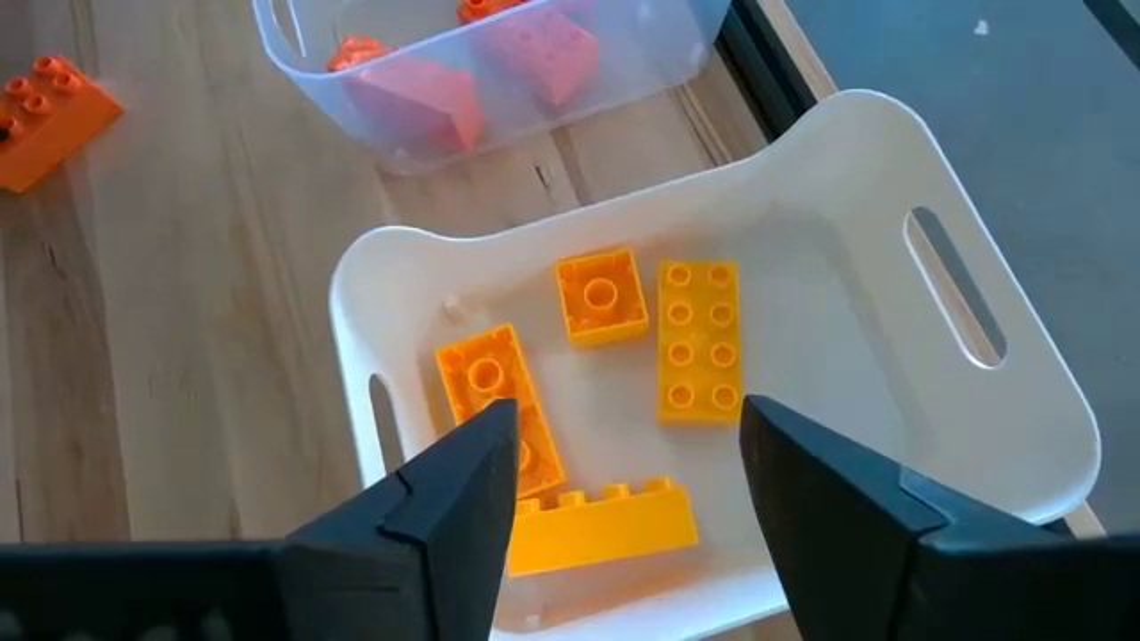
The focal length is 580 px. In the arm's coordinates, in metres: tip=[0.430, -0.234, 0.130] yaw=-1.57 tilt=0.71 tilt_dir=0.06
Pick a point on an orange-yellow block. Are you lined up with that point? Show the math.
Orange-yellow block: at (572, 535)
Going straight down, the gripper lands at: (621, 479)
Offset right in the picture ≈ -0.017 m
Offset up in the picture ≈ -0.021 m
Picture right, in the arm's axes = (cos(yaw), sin(yaw)) = (cos(-1.57), sin(-1.57)) = (0.001, -1.000)
Picture up, in the arm's axes = (-sin(yaw), cos(yaw)) = (1.000, 0.001)
Move = offset right × picture right + offset up × picture up = -0.017 × (0.001, -1.000) + (-0.021) × (1.000, 0.001) = (-0.021, 0.017) m
Goal = tip + move = (0.430, -0.234) + (-0.021, 0.017) = (0.409, -0.217) m
Length of the move = √((-0.021)² + 0.017²) = 0.027 m
Lined up (within 0.02 m)? 0.027 ≥ 0.02, so no
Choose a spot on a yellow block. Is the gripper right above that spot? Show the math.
Yellow block: at (699, 285)
Going straight down, the gripper lands at: (621, 479)
Offset right in the picture ≈ 0.032 m
Offset up in the picture ≈ 0.073 m
Picture right, in the arm's axes = (cos(yaw), sin(yaw)) = (cos(-1.57), sin(-1.57)) = (0.001, -1.000)
Picture up, in the arm's axes = (-sin(yaw), cos(yaw)) = (1.000, 0.001)
Move = offset right × picture right + offset up × picture up = 0.032 × (0.001, -1.000) + 0.073 × (1.000, 0.001) = (0.073, -0.032) m
Goal = tip + move = (0.430, -0.234) + (0.073, -0.032) = (0.503, -0.266) m
Length of the move = √(0.073² + (-0.032)²) = 0.080 m
Lined up (within 0.02 m)? 0.080 ≥ 0.02, so no
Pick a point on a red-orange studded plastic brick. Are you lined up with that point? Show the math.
Red-orange studded plastic brick: at (57, 109)
Going straight down, the gripper lands at: (621, 479)
Offset right in the picture ≈ -0.272 m
Offset up in the picture ≈ 0.170 m
Picture right, in the arm's axes = (cos(yaw), sin(yaw)) = (cos(-1.57), sin(-1.57)) = (0.001, -1.000)
Picture up, in the arm's axes = (-sin(yaw), cos(yaw)) = (1.000, 0.001)
Move = offset right × picture right + offset up × picture up = -0.272 × (0.001, -1.000) + 0.170 × (1.000, 0.001) = (0.170, 0.272) m
Goal = tip + move = (0.430, -0.234) + (0.170, 0.272) = (0.600, 0.038) m
Length of the move = √(0.170² + 0.272²) = 0.321 m
Lined up (within 0.02 m)? 0.321 ≥ 0.02, so no
